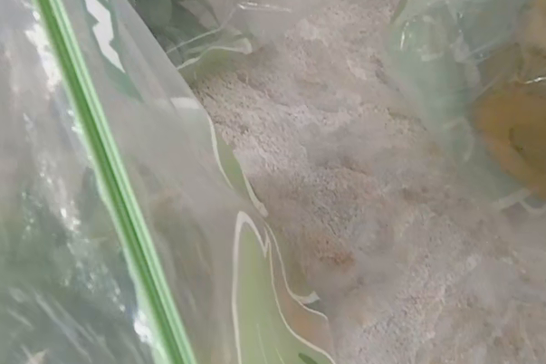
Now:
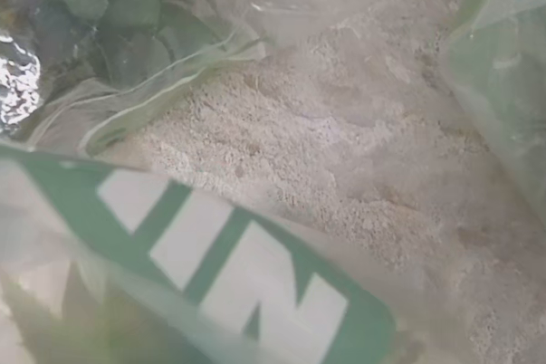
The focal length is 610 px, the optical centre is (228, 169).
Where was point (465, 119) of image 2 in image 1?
[409, 108]
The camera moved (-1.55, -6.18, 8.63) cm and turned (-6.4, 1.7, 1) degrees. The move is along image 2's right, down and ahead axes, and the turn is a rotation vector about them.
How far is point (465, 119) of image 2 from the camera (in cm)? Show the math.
In image 1: (409, 108)
Lens distortion: small
Corrected for the turn = (409, 108) rotated by (6.4, -1.7, -1) degrees = (391, 36)
Shift in y = 36 - 119 = -83 px
Pixels from centre = 36 - 169 = -133 px
Depth = (focal length · move down - pixels from centre · move ahead) / shift = (610 · (-6.18) - (-133) · 8.63) / (-83) = (-3769.8 - (-1147.79)) / (-83) = -2622.01 / (-83) = 31.6 cm
